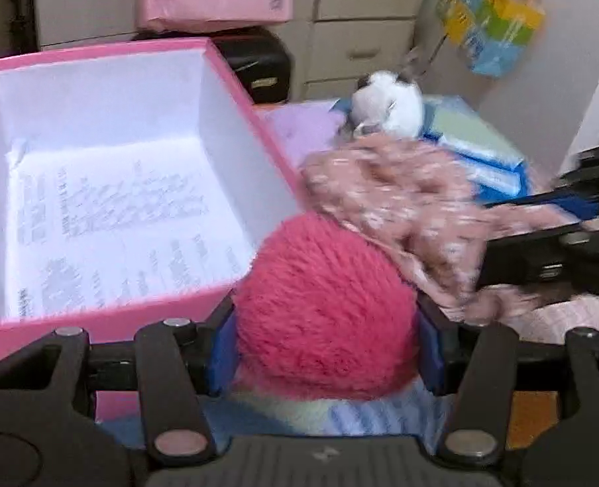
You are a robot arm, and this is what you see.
Relative to the camera, the surface at (203,61) sits at a depth of 17.0 inches.
Relative to the camera, the surface at (193,261) sits at a depth of 14.7 inches.
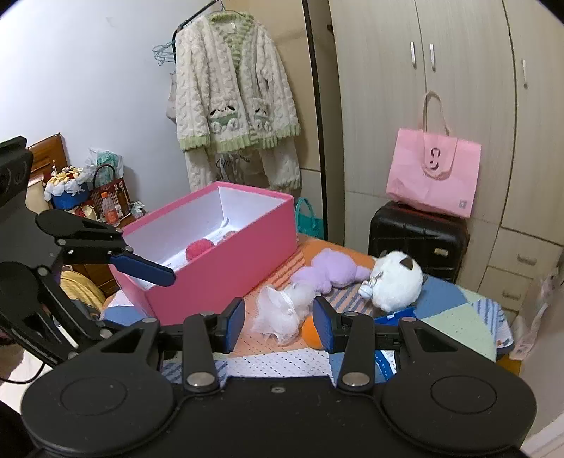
Relative to the camera, the robe at (236,102) sits at a depth of 37.4 inches.
Relative to the camera, the surface at (455,156) sits at a depth of 26.8 inches.
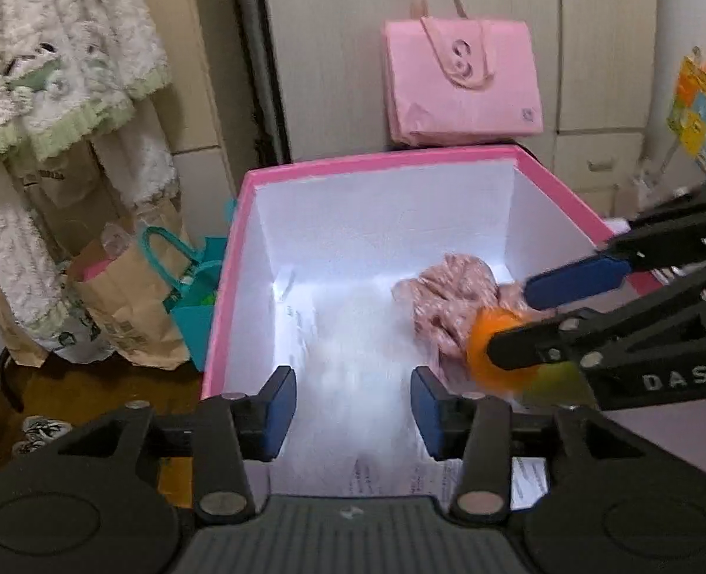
Relative to the camera, the pink box at (514,155) sits at a depth of 11.9 inches.
Relative to the camera, the surface at (526,327) sits at a depth of 6.6 inches.
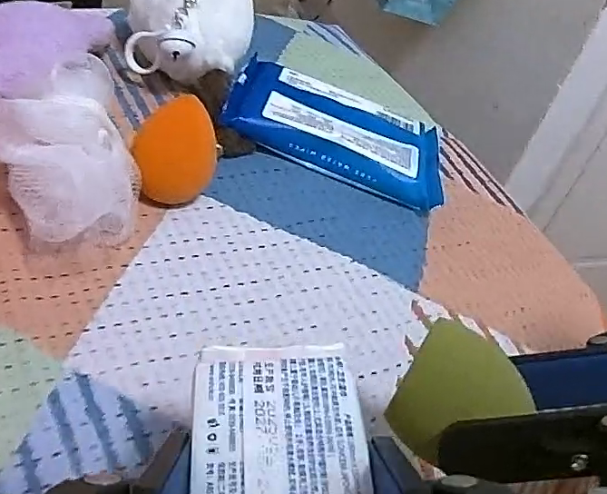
Relative to the camera, the blue wipes pack at (340,133) sits at a depth of 14.5 inches.
Relative to the camera, the white tissue pack at (281,459) sits at a depth of 5.7 inches.
